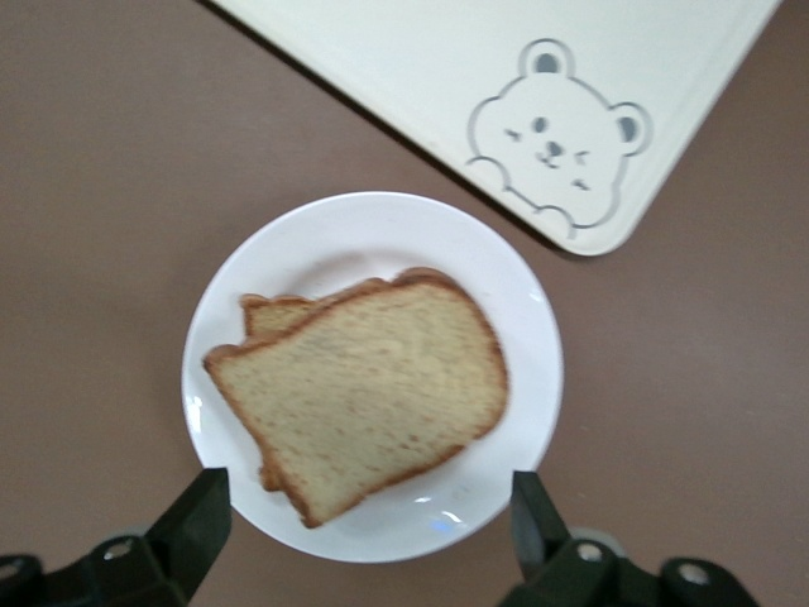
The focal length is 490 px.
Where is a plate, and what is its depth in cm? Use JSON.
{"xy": [379, 233], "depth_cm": 29.5}
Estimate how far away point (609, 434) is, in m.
0.35
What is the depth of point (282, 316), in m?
0.27
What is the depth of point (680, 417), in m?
0.36
